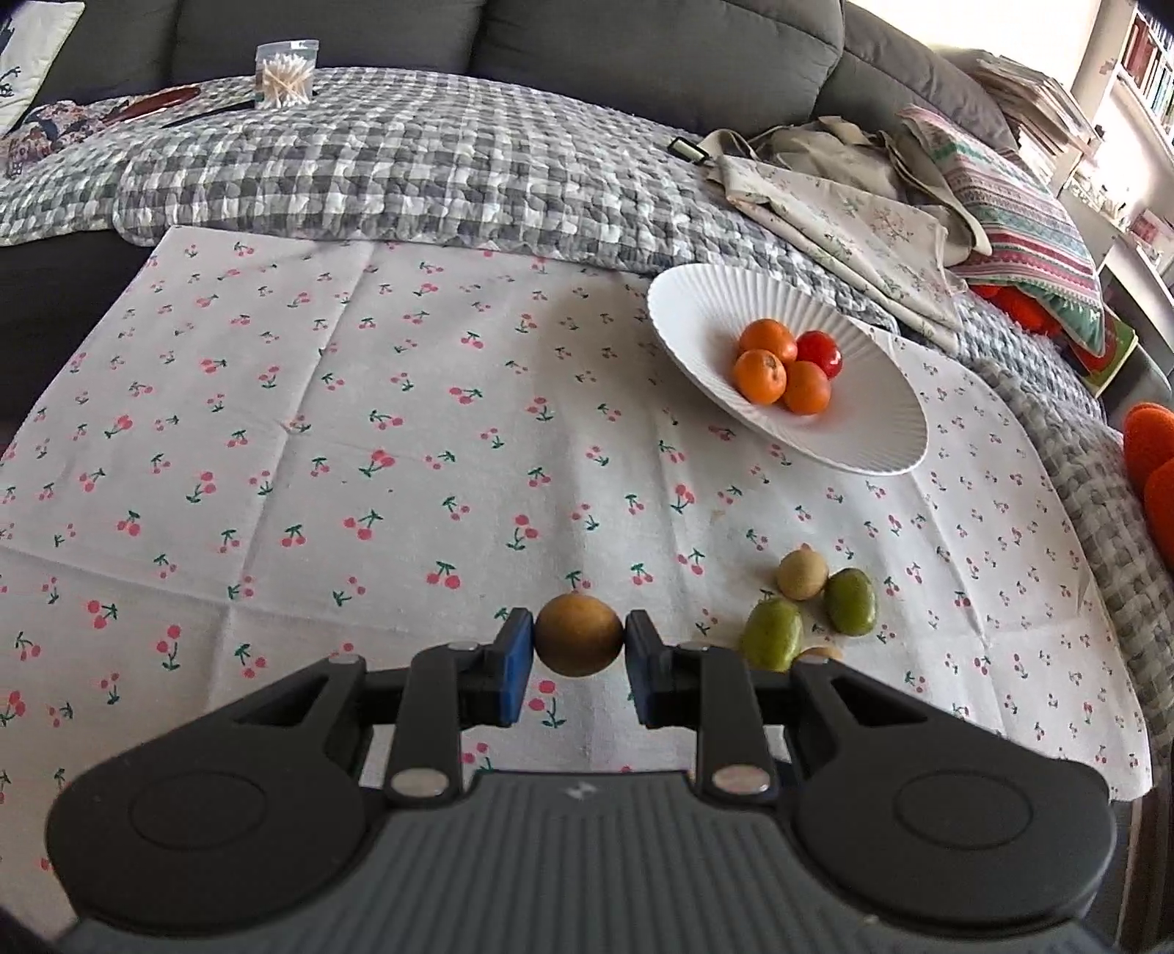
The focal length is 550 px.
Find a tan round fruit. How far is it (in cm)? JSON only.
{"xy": [577, 630], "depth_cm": 14.2}
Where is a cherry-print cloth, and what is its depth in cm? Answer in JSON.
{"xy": [295, 452], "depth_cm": 24.2}
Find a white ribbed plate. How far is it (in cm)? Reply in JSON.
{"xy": [870, 428], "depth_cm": 33.7}
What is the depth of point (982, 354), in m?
0.517
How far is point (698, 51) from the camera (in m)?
0.653
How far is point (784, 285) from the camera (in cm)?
40.9
